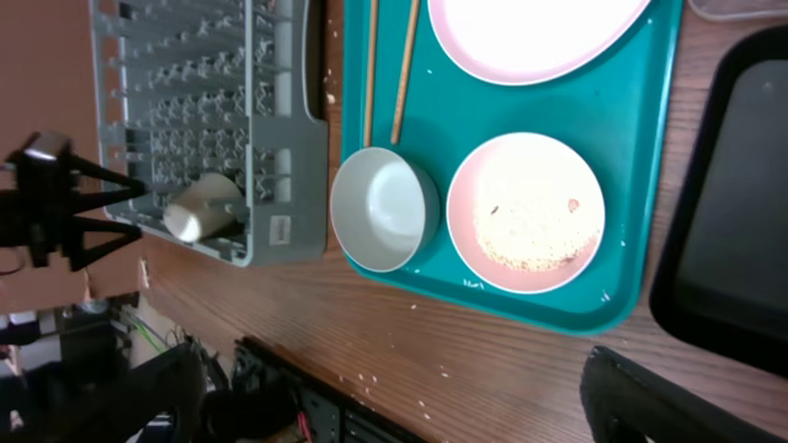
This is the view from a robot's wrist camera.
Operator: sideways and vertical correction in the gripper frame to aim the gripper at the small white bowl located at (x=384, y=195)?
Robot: left by 0.9 centimeters, down by 8.2 centimeters
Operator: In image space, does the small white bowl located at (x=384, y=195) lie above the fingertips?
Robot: yes
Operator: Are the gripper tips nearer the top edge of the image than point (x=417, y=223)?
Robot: no
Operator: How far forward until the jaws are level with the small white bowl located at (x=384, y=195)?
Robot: ~32.8 centimeters
